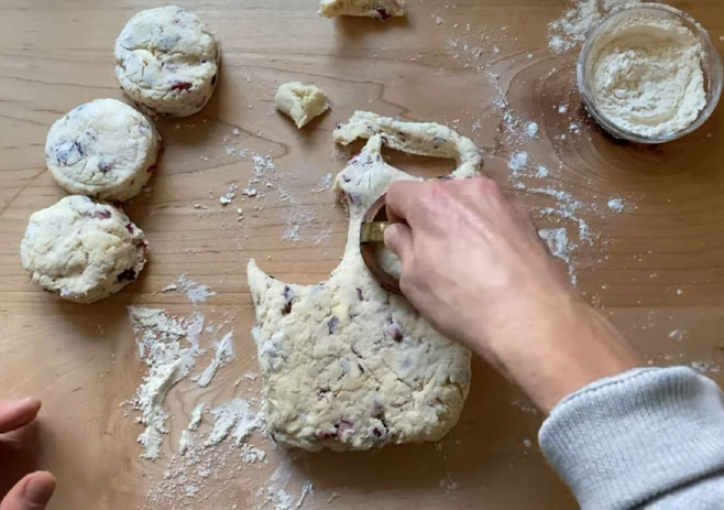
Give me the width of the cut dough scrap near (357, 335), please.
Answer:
13.3 cm
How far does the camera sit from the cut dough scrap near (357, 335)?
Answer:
68.7 cm
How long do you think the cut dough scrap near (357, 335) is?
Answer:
20.5 cm
